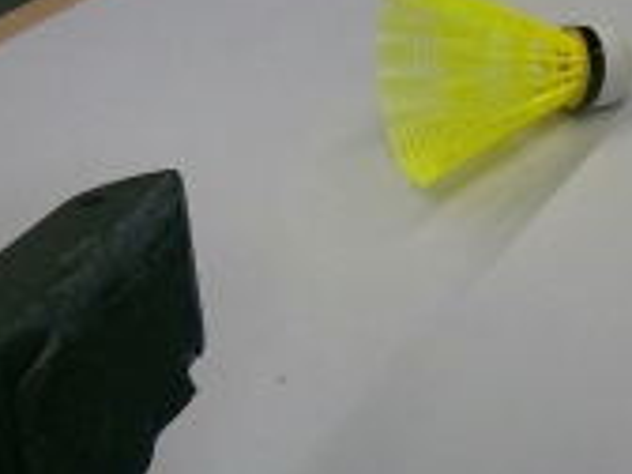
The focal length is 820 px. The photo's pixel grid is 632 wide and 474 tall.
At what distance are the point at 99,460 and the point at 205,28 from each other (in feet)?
1.127

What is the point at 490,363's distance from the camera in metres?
0.196

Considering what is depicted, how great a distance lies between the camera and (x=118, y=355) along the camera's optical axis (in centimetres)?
8.7

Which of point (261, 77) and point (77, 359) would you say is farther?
point (261, 77)

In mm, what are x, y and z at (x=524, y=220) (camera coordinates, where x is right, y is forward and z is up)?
(61, 233, 5)

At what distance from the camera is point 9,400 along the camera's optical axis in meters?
0.072

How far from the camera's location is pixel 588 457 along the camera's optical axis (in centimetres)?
16.7

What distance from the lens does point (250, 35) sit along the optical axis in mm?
384

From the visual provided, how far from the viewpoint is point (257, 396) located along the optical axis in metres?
0.210

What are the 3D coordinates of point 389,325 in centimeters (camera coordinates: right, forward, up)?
(2.0, 21.6, -2.3)

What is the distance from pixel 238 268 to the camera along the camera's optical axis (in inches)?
9.95

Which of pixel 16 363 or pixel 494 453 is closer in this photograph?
pixel 16 363

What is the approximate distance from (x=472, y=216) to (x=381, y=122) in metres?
0.069

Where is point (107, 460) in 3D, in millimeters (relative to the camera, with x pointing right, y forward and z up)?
(-20, 84, -22)

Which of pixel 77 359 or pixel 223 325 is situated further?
pixel 223 325

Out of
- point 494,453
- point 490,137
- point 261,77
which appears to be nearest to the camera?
point 494,453

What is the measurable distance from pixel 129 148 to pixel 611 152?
0.594 feet

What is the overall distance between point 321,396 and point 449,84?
10.7 centimetres

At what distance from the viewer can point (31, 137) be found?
357 millimetres

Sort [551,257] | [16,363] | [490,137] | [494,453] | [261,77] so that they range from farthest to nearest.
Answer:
1. [261,77]
2. [490,137]
3. [551,257]
4. [494,453]
5. [16,363]

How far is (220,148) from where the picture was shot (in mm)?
312

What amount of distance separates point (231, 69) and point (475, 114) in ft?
0.465

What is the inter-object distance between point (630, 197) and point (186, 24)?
0.835 feet
